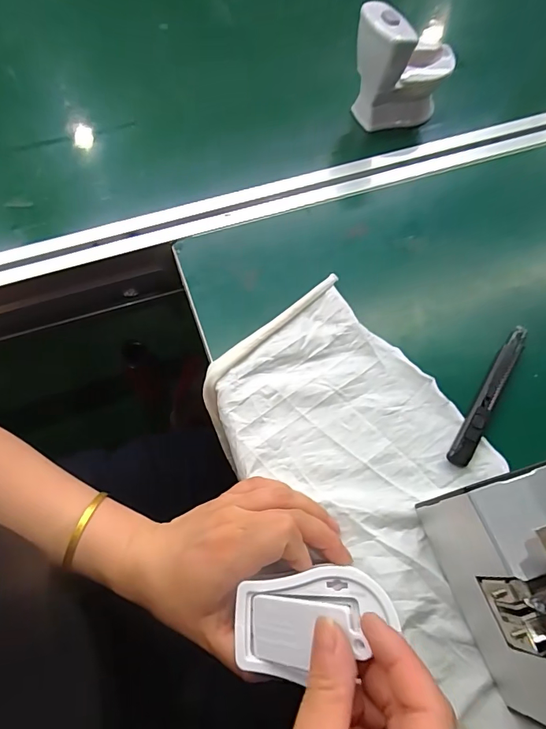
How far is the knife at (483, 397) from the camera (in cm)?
33.6
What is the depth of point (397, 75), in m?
0.41
